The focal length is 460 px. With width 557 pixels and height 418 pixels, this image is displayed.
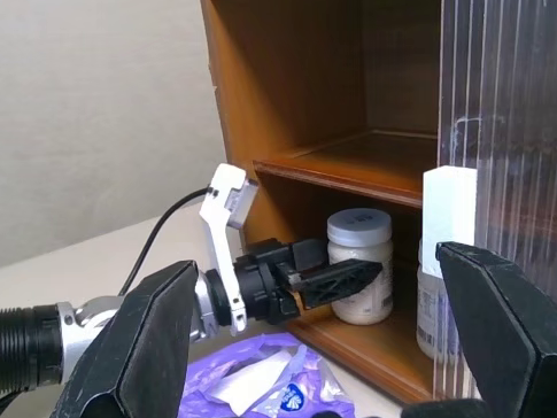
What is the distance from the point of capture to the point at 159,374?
0.078 meters

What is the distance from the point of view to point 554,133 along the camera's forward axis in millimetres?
206

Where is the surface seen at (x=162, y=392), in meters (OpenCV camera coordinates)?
(-0.021, 0.033, 0.079)

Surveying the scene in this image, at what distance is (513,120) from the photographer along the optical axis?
0.214 m

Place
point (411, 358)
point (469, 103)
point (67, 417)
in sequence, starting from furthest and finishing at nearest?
point (411, 358) → point (469, 103) → point (67, 417)

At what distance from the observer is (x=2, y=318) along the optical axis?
26.2 cm

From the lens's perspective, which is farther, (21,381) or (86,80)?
(86,80)

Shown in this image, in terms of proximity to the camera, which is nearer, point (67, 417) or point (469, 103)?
point (67, 417)

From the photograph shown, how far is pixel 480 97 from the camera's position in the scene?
8.68 inches

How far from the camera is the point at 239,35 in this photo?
1.209 feet

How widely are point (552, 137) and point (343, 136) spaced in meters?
0.272

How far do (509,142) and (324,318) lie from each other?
0.761 feet

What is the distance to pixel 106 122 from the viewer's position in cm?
86.2

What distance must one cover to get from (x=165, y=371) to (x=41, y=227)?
85.6 cm

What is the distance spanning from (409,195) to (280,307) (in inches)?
4.94

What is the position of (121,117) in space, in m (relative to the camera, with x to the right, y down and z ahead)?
(-0.310, -0.180, 0.882)

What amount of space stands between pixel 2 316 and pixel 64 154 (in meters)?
0.628

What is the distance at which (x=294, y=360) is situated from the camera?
0.286 m

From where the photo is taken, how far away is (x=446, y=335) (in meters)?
0.293

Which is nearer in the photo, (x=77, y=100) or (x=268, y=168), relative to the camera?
(x=268, y=168)

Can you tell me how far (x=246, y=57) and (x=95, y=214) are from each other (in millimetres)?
633

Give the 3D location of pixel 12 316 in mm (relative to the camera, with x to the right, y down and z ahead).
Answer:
(-164, 66, 266)

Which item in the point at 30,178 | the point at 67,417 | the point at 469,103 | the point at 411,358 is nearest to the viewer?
the point at 67,417
